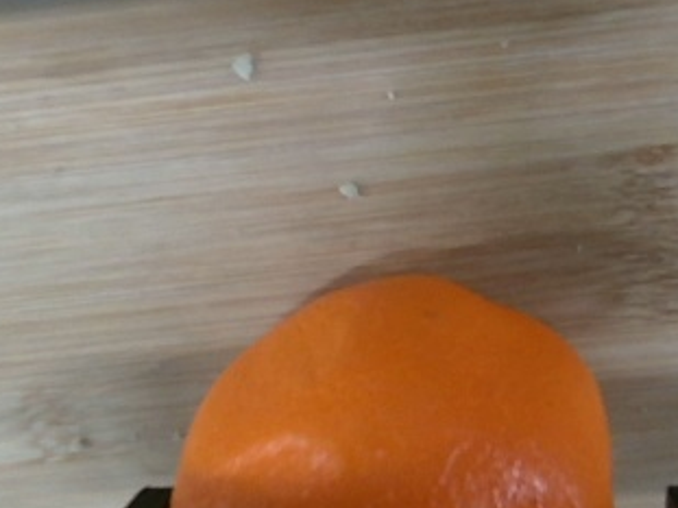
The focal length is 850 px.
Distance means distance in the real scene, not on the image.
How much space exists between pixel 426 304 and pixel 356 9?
50mm

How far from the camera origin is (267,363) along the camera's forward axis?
0.453ft

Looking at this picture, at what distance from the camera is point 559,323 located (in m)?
0.159

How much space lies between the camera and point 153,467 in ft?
0.615

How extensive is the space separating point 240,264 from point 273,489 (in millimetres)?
49

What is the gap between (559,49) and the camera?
135 mm

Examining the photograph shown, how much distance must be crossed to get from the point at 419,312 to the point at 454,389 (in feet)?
0.056

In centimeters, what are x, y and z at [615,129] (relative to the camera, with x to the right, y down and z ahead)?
(4.8, -2.1, 14.0)

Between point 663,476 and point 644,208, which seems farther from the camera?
point 663,476

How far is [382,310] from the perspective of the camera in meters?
0.139

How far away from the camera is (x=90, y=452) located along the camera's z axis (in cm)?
18.7

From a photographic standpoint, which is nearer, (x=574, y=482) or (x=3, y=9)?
(x=574, y=482)

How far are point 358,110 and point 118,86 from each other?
41 millimetres

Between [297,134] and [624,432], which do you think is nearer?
[297,134]

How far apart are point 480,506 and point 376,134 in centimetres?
6.4

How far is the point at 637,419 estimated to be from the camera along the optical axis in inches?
6.60

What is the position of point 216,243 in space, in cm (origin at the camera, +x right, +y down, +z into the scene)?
(-2.2, -0.2, 16.0)

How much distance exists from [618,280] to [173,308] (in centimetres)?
8.4

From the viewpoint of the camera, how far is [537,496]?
0.393ft

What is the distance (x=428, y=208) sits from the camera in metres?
0.152

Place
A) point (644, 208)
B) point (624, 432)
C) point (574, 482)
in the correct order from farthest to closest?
1. point (624, 432)
2. point (644, 208)
3. point (574, 482)

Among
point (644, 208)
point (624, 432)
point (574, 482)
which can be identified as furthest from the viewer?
point (624, 432)

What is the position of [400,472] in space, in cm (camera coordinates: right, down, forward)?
(0.9, 3.0, 12.0)
